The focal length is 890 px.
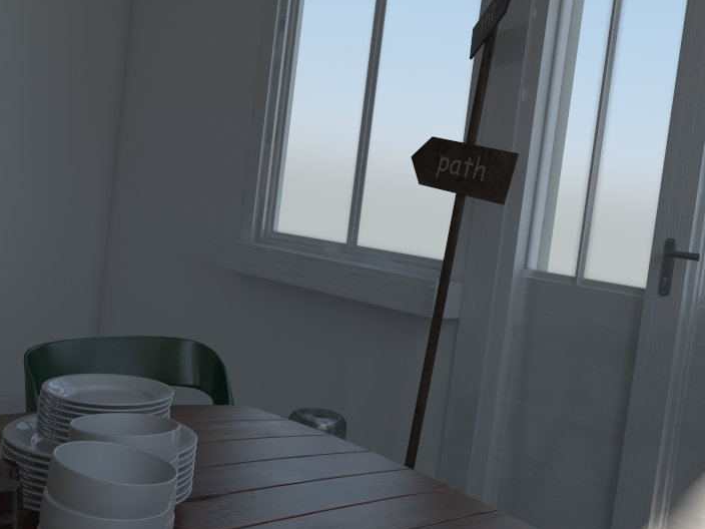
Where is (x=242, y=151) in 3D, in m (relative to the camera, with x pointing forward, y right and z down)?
(4.41, -0.54, -0.55)

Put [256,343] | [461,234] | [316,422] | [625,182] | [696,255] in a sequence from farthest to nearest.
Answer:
[256,343], [461,234], [316,422], [625,182], [696,255]

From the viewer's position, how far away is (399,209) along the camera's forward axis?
3.64 m

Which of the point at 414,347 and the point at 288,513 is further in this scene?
the point at 414,347

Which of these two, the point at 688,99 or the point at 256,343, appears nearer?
the point at 688,99

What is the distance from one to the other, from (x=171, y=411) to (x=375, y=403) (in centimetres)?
160

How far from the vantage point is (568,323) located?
2969 millimetres

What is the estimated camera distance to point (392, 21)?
147 inches

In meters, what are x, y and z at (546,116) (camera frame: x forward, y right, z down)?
(3.10, 0.68, -0.52)

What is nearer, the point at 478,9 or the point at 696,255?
the point at 696,255

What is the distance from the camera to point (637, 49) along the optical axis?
2843 mm

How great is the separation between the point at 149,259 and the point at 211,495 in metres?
3.62

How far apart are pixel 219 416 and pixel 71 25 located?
12.2 feet

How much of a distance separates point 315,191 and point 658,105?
5.65 ft

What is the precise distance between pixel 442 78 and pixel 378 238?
28.0 inches

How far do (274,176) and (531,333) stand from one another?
5.54 feet

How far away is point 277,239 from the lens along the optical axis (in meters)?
4.22

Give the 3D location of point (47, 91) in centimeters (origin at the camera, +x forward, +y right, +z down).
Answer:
(511, -171, -97)

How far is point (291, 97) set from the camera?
13.9 feet

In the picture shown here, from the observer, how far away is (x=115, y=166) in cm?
541

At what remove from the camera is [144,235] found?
5.10m

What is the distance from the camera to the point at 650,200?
2.78 metres

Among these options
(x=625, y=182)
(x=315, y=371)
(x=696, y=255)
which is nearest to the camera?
(x=696, y=255)
